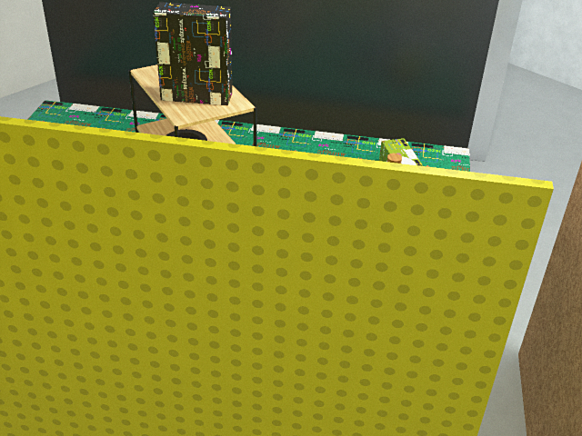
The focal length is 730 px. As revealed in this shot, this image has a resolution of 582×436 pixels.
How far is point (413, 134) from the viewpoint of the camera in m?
2.242

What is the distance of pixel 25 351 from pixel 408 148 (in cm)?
108.1

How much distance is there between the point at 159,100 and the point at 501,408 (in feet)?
5.023

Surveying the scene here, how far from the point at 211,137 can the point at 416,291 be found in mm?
769

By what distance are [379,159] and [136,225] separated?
935mm

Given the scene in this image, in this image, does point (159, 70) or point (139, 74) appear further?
point (139, 74)

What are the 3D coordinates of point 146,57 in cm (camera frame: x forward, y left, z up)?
(223.6, 44.3, 49.3)

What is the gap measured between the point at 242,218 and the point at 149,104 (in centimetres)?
124.1

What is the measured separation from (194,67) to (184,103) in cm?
9.1

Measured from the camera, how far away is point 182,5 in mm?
1540

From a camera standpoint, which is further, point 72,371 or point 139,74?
point 139,74

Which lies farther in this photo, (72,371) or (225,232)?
(72,371)

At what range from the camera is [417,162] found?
190.7 cm

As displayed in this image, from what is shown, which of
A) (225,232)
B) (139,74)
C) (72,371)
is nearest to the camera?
(225,232)

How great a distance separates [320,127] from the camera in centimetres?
228.1

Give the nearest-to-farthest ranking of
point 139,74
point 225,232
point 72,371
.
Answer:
point 225,232 → point 72,371 → point 139,74

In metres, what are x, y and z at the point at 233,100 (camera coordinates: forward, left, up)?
(1.643, 0.130, 0.266)

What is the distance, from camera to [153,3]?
83.64 inches

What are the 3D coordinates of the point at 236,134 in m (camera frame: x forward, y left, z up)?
(2.128, 0.158, 0.243)

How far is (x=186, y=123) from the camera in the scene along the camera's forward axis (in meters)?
1.557

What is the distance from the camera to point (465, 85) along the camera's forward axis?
211.6cm

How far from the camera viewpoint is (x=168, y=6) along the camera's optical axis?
5.031 ft

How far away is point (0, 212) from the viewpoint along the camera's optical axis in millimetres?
1293
